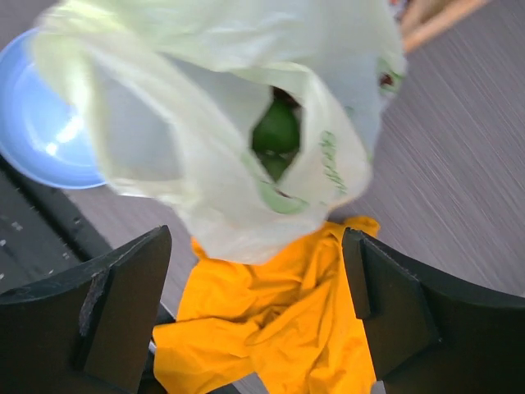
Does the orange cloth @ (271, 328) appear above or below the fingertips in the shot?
below
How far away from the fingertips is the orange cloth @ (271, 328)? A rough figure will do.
29 centimetres
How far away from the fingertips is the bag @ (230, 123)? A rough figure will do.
6 centimetres
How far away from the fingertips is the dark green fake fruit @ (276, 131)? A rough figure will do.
24 centimetres
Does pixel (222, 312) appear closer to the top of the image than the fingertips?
no
